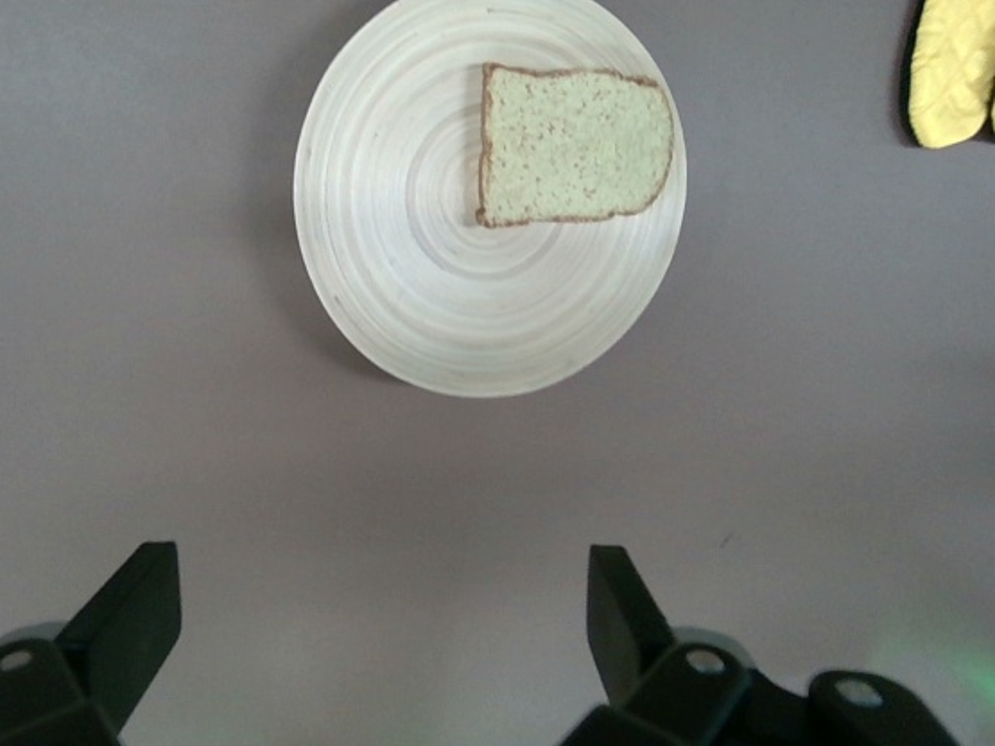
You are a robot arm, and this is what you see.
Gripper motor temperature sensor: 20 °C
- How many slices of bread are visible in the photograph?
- There is one slice of bread.
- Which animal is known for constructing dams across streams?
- The beaver
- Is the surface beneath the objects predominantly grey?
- Yes, the surface is predominantly grey.
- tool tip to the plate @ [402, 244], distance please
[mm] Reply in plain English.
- Looks like 380 mm.
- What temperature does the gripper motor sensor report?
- 20 °C
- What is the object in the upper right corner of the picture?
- A yellow quilted item with black edging
